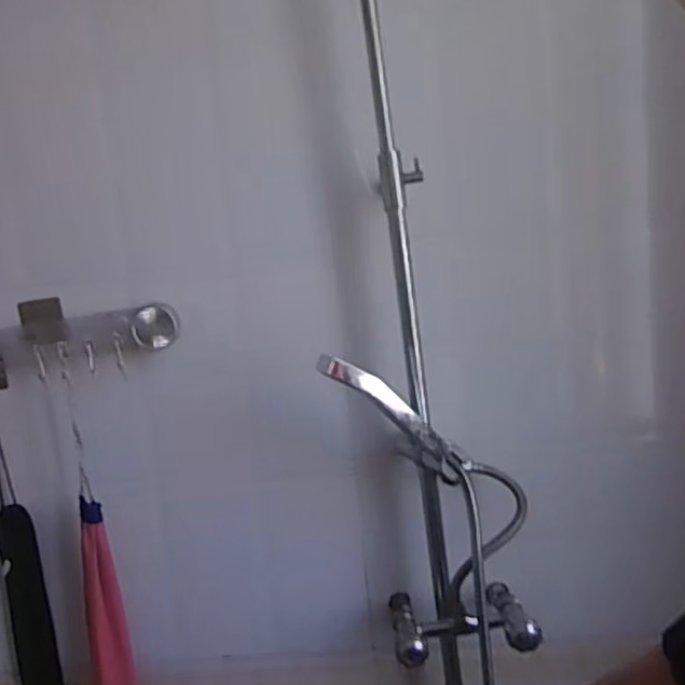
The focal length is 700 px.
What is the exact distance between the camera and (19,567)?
983 millimetres

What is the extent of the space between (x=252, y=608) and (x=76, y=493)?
314 millimetres

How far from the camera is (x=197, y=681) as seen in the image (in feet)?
3.399

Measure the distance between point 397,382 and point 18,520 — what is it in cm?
58.3

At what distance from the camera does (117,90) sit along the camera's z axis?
94.2cm

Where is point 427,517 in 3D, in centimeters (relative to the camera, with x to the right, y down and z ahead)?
(11.1, 23.6, 95.9)

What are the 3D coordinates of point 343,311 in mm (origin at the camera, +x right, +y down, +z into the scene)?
(-2, -42, 977)

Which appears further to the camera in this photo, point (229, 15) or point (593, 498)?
point (593, 498)

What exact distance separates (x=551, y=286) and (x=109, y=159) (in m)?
0.634

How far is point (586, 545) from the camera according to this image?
102.3 cm

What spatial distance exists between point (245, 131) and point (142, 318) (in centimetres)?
28.9

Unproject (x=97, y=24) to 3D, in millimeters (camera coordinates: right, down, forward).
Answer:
(-330, -426, 928)

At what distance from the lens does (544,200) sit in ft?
3.270

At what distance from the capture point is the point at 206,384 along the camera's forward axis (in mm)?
984

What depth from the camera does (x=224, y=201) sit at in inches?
38.02

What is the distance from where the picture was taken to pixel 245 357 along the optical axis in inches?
38.86

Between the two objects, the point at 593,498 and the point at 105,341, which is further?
the point at 593,498

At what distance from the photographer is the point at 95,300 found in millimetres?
963

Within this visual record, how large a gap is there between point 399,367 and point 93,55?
1.930 ft

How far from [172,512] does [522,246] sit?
618mm
